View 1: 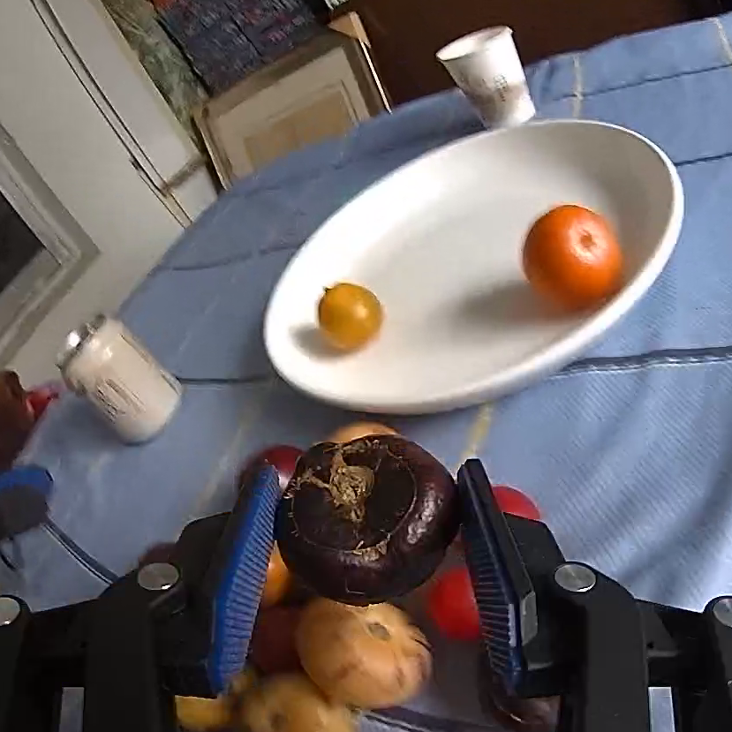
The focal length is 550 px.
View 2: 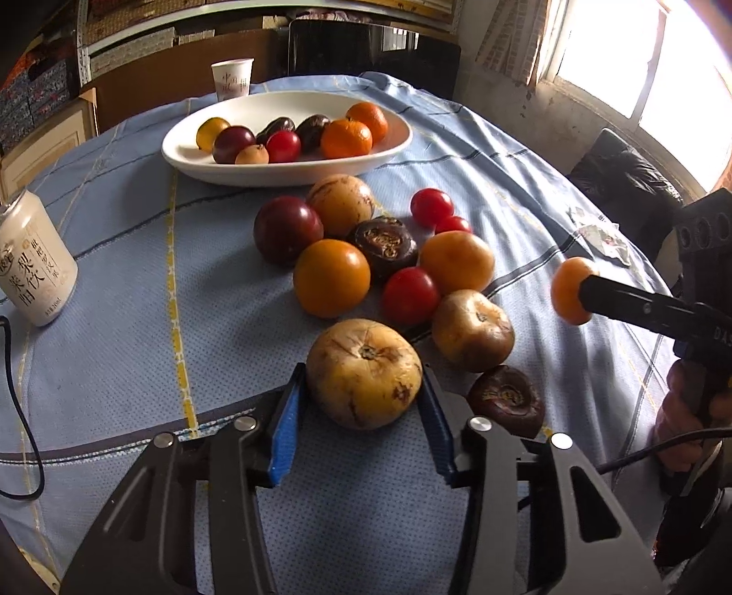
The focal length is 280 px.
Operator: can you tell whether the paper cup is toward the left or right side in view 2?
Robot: Left
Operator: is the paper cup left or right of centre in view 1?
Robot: Right
